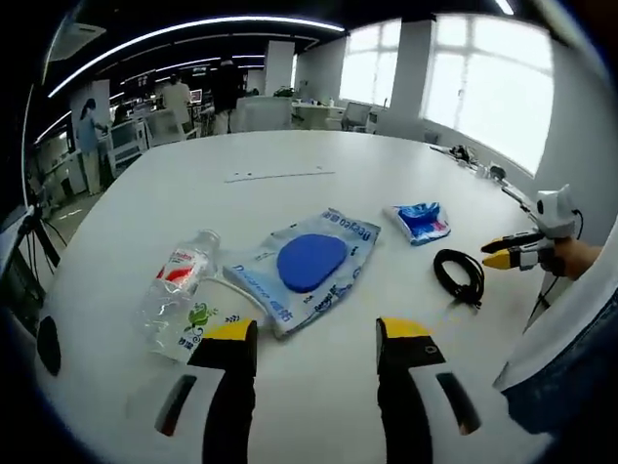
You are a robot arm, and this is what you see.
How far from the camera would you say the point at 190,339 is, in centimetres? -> 12.6 cm
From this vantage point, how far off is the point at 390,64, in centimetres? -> 238.7 cm
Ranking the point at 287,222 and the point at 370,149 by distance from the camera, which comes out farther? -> The point at 370,149
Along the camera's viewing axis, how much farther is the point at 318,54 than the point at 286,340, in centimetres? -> 400.2 cm
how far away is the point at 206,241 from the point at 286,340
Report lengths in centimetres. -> 14.7 cm
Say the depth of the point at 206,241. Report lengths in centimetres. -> 23.0 cm
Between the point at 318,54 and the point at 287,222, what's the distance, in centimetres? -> 629.1 cm
